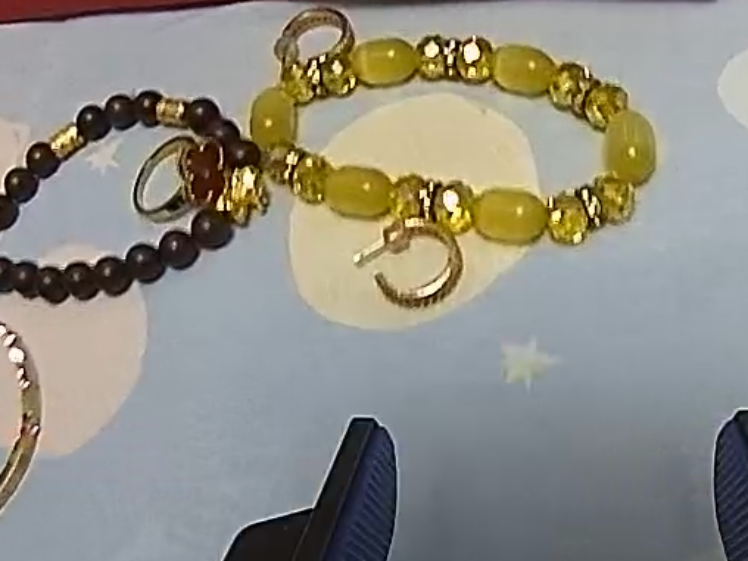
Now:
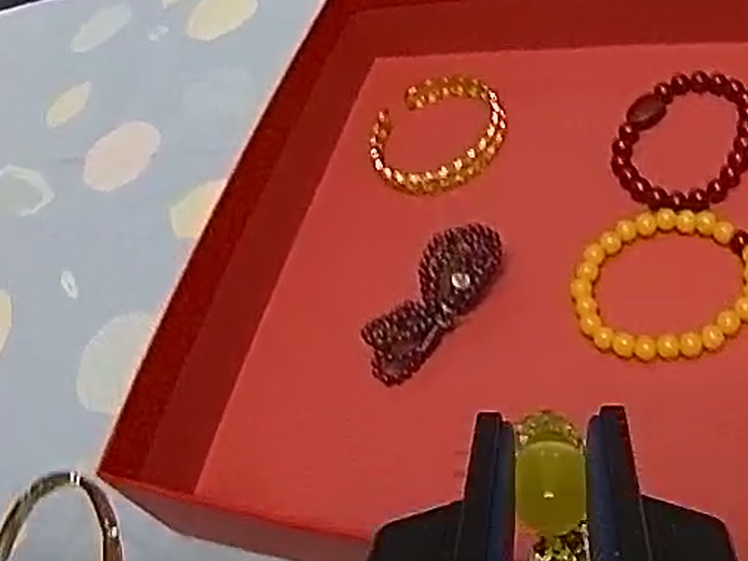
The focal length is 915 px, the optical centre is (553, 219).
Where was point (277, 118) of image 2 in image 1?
out of view
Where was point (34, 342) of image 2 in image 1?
out of view
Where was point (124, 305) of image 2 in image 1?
out of view
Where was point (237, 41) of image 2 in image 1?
out of view
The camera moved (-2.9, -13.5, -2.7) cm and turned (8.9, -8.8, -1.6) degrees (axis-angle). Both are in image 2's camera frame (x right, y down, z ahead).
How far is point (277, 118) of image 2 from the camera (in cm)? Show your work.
Match in image 1: out of view, so can't triangulate
Estimated depth ≈ 35.2 cm
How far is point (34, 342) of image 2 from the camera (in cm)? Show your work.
Match in image 1: out of view, so can't triangulate
Estimated depth ≈ 37.0 cm
